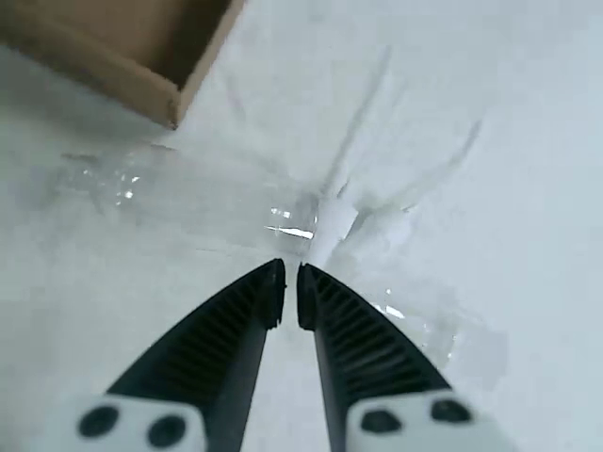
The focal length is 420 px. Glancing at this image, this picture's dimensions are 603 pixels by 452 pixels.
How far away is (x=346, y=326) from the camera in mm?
108

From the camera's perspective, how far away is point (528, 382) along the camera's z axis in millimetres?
291

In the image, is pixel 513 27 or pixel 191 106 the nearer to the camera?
pixel 191 106

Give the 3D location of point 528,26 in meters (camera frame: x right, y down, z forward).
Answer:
(0.174, -0.159, 0.339)

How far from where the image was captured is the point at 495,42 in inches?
12.71

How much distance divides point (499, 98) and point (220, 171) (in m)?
0.216

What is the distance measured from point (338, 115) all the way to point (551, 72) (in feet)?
0.654

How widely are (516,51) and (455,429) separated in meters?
0.336

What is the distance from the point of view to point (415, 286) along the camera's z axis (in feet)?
0.881

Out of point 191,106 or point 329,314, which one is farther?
point 191,106

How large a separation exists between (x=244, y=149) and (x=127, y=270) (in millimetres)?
90

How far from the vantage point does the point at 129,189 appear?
0.732 feet

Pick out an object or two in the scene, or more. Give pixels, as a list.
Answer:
- clear bottle (108, 180)

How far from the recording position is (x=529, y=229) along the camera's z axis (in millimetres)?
311

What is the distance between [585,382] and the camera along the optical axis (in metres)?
0.311

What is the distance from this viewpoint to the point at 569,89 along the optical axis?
34.6 centimetres

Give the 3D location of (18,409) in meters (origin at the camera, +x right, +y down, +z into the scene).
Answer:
(-0.135, 0.085, 0.195)

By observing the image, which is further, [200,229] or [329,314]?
[200,229]
